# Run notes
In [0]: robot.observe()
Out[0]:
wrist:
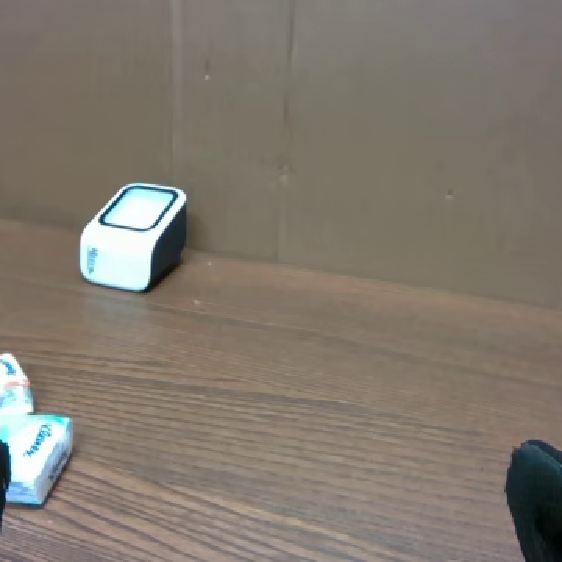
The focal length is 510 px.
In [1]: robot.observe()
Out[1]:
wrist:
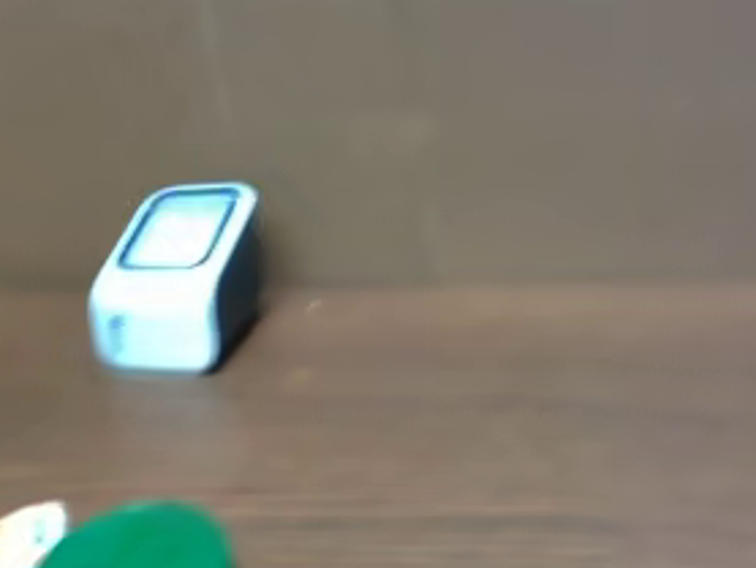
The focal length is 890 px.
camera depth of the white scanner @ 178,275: 55.9cm
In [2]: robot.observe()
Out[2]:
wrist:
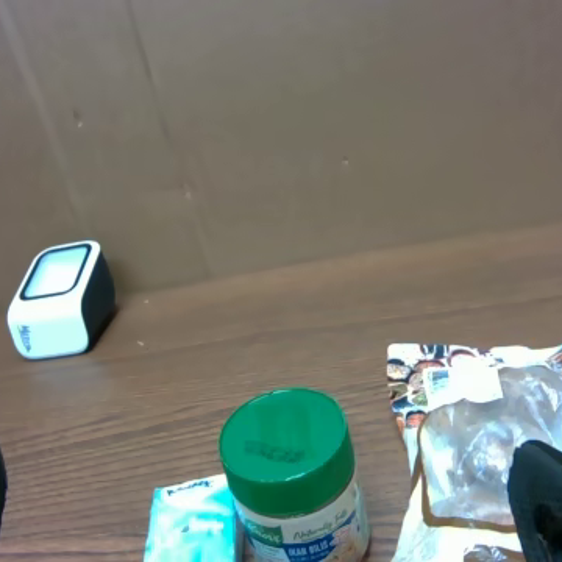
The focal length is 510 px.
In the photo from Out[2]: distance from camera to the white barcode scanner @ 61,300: 53.5cm
